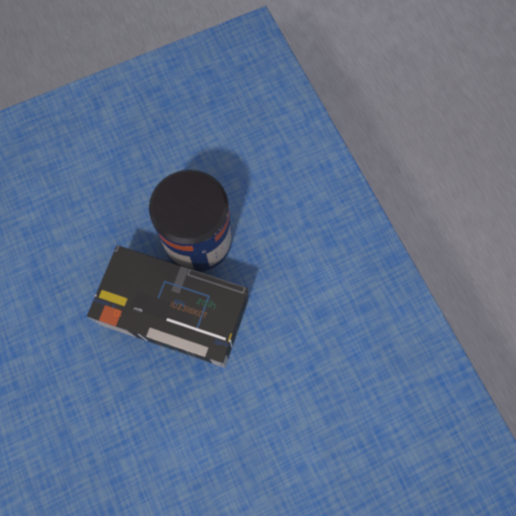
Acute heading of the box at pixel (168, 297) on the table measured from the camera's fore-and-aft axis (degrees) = 74
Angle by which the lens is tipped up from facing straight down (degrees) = 16
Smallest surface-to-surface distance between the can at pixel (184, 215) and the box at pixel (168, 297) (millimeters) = 9
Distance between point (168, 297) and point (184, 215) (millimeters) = 86
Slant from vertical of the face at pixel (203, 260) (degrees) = 0
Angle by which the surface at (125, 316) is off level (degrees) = 0
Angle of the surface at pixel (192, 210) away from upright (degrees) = 90
